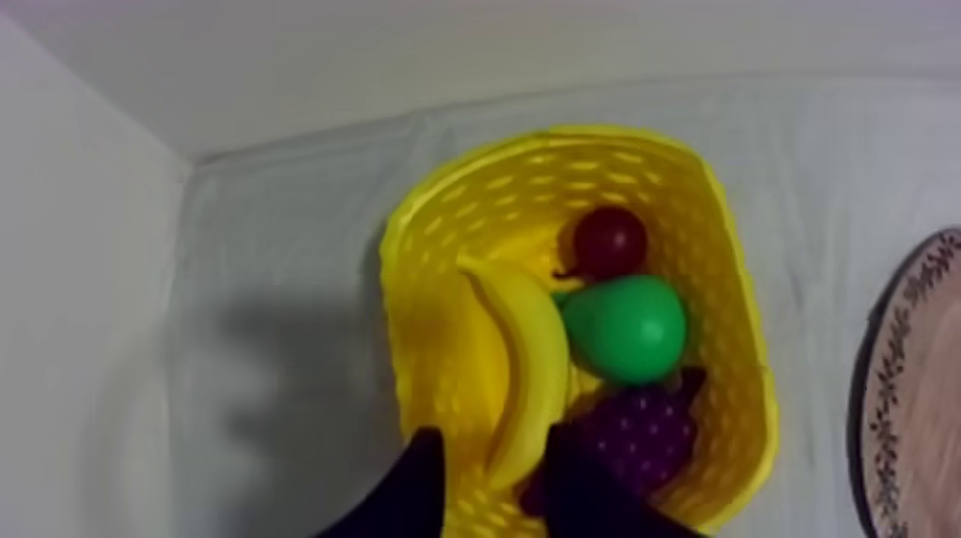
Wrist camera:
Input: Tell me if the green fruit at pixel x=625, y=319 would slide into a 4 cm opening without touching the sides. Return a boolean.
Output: False
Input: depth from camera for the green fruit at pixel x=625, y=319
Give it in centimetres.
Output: 31.9 cm
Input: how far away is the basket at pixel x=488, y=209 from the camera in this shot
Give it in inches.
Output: 13.8 in
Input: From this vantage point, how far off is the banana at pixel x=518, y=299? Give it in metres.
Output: 0.359 m
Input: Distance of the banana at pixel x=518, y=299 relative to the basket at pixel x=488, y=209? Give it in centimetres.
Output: 6.1 cm
